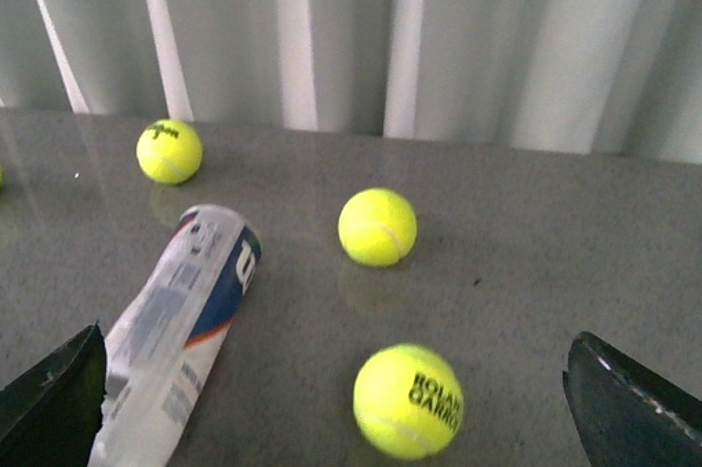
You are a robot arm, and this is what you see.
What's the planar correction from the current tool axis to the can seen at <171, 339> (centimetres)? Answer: left: 8.1 cm / down: 17.4 cm
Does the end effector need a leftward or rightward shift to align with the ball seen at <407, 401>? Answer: right
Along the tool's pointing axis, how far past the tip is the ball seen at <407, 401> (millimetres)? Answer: 140 mm
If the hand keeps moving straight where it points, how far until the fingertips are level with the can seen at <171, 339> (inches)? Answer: 7.6 in
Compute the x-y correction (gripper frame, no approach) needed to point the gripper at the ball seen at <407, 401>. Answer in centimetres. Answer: right: 6.1 cm / down: 17.2 cm
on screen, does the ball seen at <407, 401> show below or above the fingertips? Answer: below
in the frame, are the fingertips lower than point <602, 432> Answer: no
